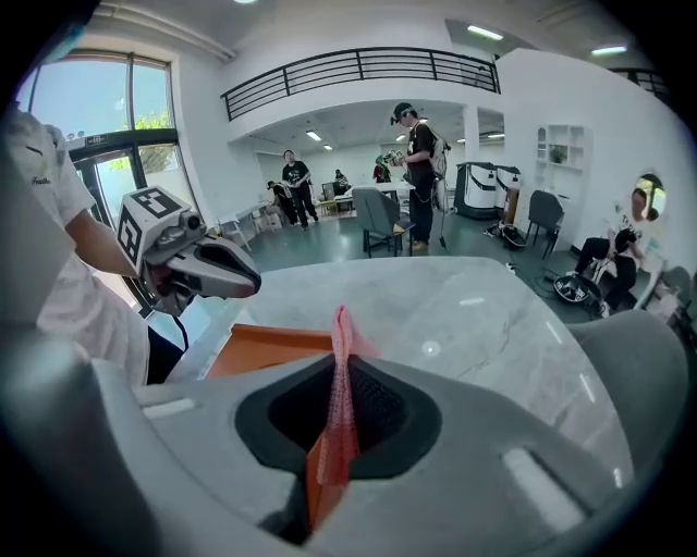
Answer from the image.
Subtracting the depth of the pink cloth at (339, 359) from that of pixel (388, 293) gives 19.1 cm.
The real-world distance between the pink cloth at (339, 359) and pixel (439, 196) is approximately 204.5 cm.
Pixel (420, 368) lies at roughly 16.8 cm from the camera.
